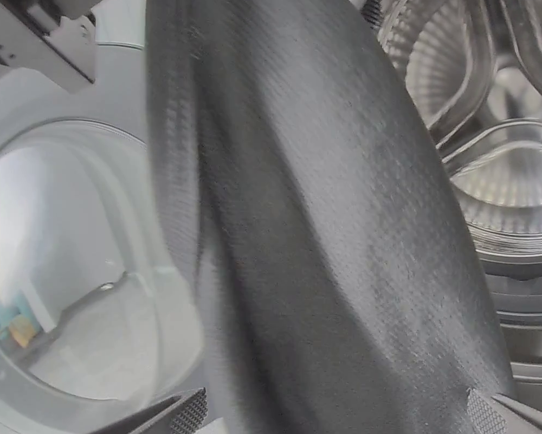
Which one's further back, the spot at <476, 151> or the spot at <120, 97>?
The spot at <476, 151>
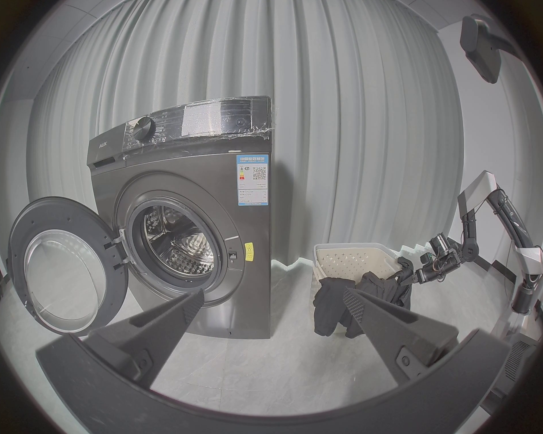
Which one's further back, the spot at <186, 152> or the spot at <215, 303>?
The spot at <215, 303>
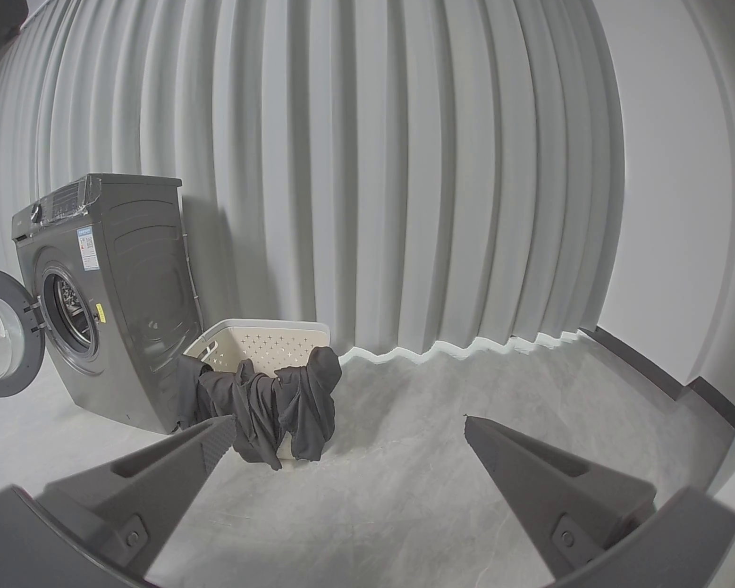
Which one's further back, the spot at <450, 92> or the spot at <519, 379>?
The spot at <519, 379>
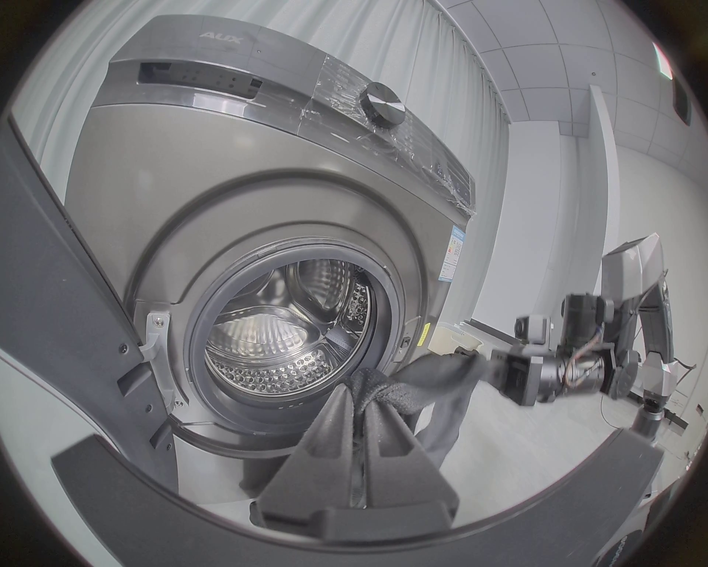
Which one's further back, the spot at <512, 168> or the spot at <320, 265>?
The spot at <512, 168>
